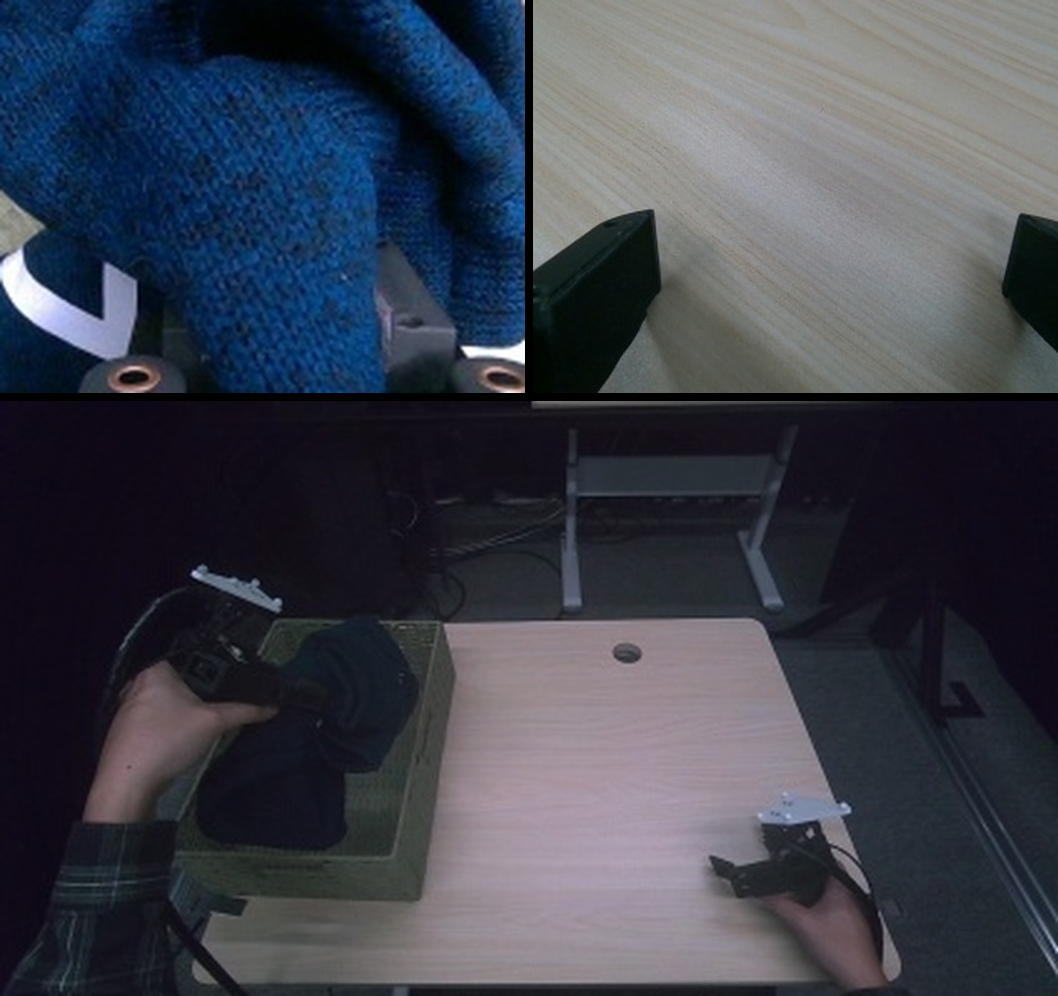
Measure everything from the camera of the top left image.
What's the camera's distance to the dark blue knit garment at (263, 164)? Use cm. Use a full sentence.
Answer: From the lens, the dark blue knit garment at (263, 164) is about 8.2 centimeters away.
Is the point at (261, 333) nearer than 10 centimeters to the camera or not? Yes or no?
Answer: yes
Along the viewing direction, how far away is the point at (214, 208)? Use cm. Use a full sentence.
Answer: Judging by eye, the point at (214, 208) is 8.1 centimeters from the camera.
Tell me how far into the scene the point at (339, 129) sits, measured from the camera. Use cm. Use a full sentence.
Answer: The distance from the camera to the point at (339, 129) comes out to 8.9 centimeters.
Give me the depth of the point at (30, 161). Use cm. Use a full sentence.
Answer: The point at (30, 161) has a depth from the camera of 9.2 centimeters.
From this vantage point, how far off is the point at (167, 48)? Use cm. Use a full sentence.
Answer: The depth of the point at (167, 48) is 9.6 centimeters.
